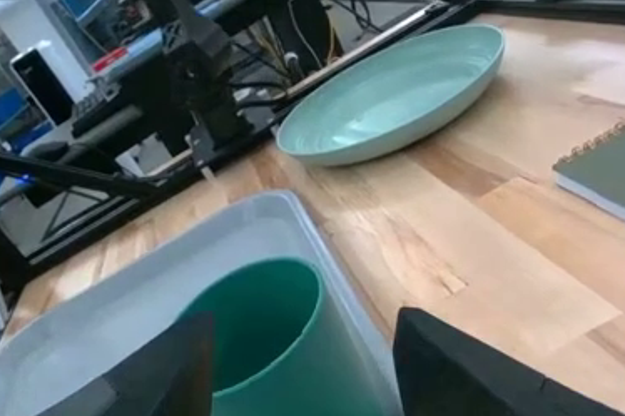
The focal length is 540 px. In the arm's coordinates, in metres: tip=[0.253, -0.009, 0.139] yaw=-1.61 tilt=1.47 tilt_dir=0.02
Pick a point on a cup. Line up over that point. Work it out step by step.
Cup: pixel (283, 380)
Going straight down, the gripper lands: below the image
Error right in the image ~ -0.037 m
Error up in the image ~ 0.067 m
Image right, in the arm's axes = (cos(yaw), sin(yaw)) = (cos(-1.61), sin(-1.61)) = (-0.039, -0.999)
Image up, in the arm's axes = (-sin(yaw), cos(yaw)) = (0.999, -0.039)
Move = error right * image right + error up * image up = -0.037 * (-0.039, -0.999) + 0.067 * (0.999, -0.039) = (0.068, 0.034) m
New position = tip + move = (0.253, -0.009) + (0.068, 0.034) = (0.321, 0.025) m
Distance to move = sqrt(0.068**2 + 0.034**2) = 0.076 m
Already lined up (within 0.02 m)? 0.076 >= 0.02, so no
